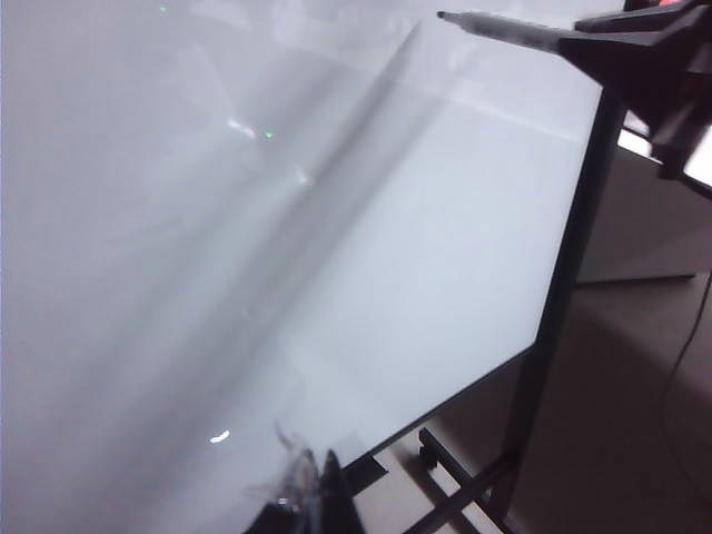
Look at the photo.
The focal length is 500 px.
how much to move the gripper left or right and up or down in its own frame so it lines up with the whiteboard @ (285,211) Left 5.3 cm and down 6.6 cm.
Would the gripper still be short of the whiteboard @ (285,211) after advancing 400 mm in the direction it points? No.
